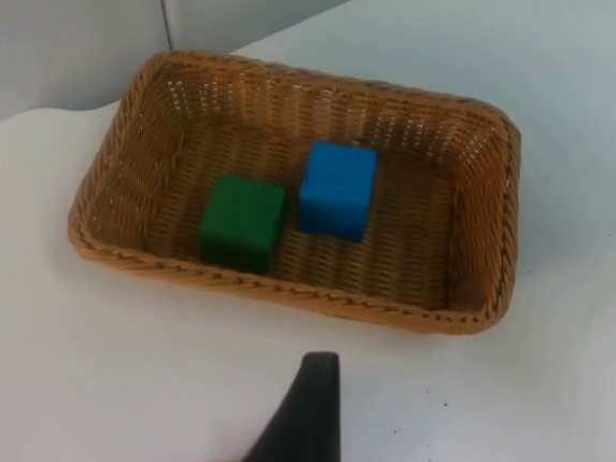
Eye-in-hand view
Q1. Answer with the object that is smaller in real life, the basket at (200, 116) or the blue cube at (337, 187).
A1. The blue cube

Q2. The basket at (200, 116) stays where it is. Does the blue cube at (337, 187) need to be moved left or right to reach it?
A2. Left

Q3. In the image, is the basket at (200, 116) up or down from the blue cube at (337, 187)?
A3. Up

Q4. Imagine someone sliding the blue cube at (337, 187) over to the green cube at (241, 225). Right or left, in the image?
A4. Left

